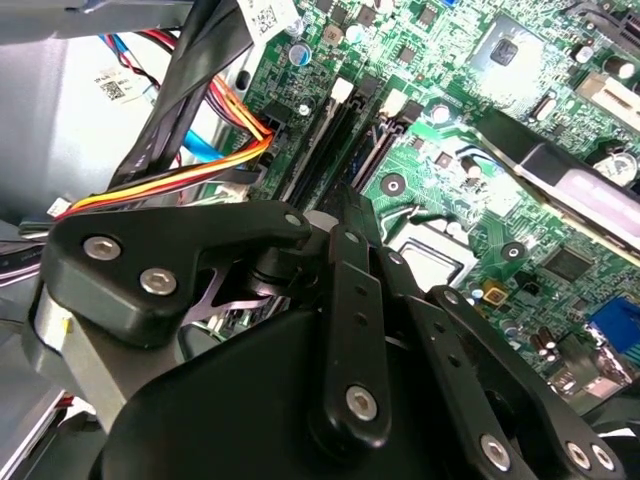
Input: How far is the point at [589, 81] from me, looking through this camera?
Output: approx. 15.9 cm
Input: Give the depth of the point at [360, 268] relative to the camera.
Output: approx. 10.7 cm
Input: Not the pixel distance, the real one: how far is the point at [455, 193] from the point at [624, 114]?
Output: approx. 7.2 cm
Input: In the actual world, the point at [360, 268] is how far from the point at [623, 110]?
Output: approx. 13.4 cm
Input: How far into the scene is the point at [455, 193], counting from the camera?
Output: approx. 19.2 cm
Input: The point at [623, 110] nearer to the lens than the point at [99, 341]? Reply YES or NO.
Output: NO
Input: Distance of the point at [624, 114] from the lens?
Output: approx. 15.7 cm
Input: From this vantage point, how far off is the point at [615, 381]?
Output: approx. 20.6 cm
